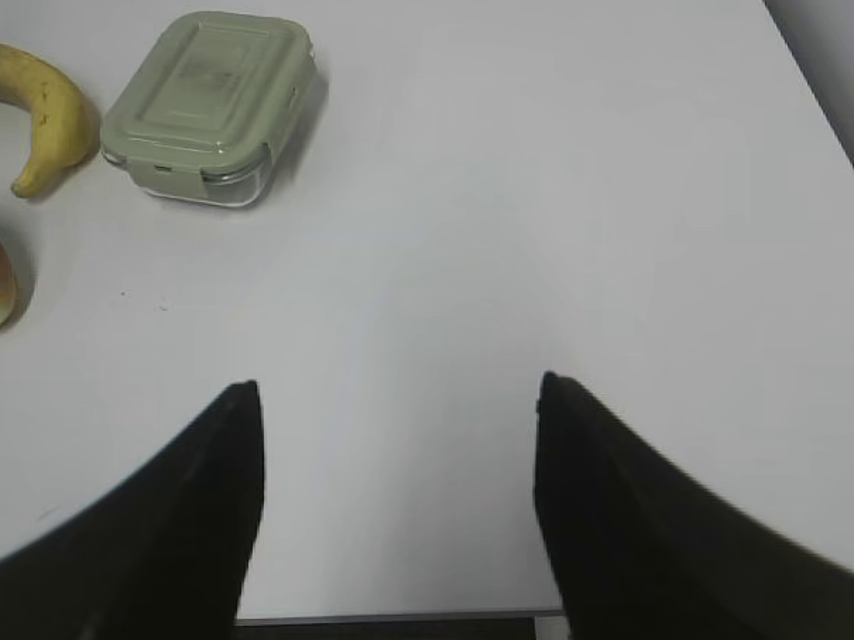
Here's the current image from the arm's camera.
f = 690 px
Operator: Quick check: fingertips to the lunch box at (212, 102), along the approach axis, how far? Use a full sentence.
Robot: The gripper's remaining advance to be level with the lunch box at (212, 102) is 0.315m.
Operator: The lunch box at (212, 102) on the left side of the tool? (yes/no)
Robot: Yes.
